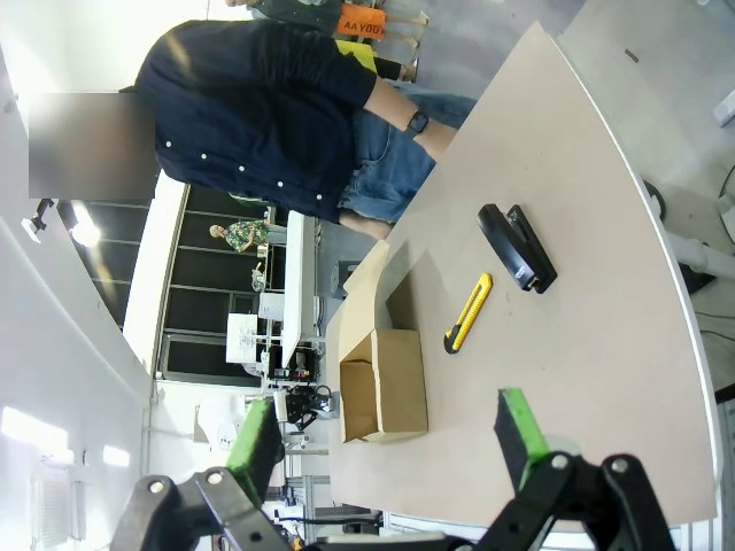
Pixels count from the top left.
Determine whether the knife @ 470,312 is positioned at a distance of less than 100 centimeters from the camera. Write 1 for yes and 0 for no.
1
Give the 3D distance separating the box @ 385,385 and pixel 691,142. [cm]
116.0
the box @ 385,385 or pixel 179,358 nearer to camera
box @ 385,385
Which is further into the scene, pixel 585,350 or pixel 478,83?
pixel 478,83
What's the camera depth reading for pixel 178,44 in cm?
67.6
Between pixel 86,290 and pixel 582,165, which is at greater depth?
pixel 86,290
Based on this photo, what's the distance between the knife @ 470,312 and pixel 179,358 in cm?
637.4
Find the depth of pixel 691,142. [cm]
92.5
